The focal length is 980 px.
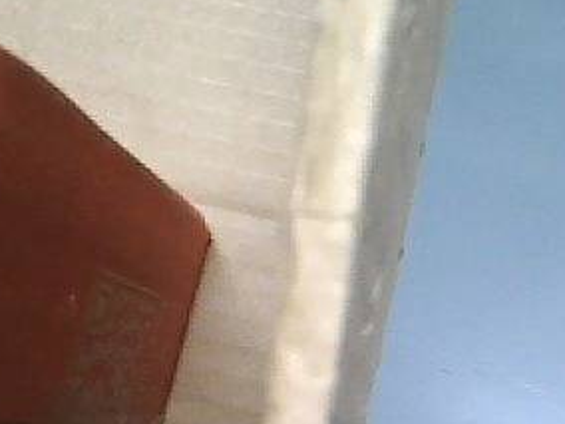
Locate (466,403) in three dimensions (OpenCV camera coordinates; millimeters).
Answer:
(203, 210, 1078)

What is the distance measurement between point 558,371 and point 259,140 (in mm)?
834

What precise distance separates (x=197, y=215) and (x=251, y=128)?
32 millimetres

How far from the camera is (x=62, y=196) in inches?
7.37

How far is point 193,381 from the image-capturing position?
0.279 m

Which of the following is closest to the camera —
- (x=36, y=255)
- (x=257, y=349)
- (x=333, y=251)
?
(x=333, y=251)

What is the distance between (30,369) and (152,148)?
4.44 inches

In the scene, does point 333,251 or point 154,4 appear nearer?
point 333,251

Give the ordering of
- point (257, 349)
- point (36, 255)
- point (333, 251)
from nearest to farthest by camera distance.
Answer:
point (333, 251) < point (36, 255) < point (257, 349)

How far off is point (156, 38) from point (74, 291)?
0.115m

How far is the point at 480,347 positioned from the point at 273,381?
3.247 feet

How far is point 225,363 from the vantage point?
10.98 inches

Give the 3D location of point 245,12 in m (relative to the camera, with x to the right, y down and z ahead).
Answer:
(-0.011, -0.058, 0.290)

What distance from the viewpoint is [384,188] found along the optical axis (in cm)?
14.2

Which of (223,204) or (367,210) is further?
(223,204)

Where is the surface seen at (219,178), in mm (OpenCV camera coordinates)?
(-18, -10, 285)

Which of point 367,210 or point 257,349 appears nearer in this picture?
point 367,210

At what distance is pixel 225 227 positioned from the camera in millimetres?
284

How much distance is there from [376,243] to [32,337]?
0.244 ft

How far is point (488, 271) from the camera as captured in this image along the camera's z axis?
3.497 ft

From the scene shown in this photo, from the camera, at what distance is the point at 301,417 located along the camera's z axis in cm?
10.6

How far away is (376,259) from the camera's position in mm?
147

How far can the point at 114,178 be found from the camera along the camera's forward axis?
0.689 feet
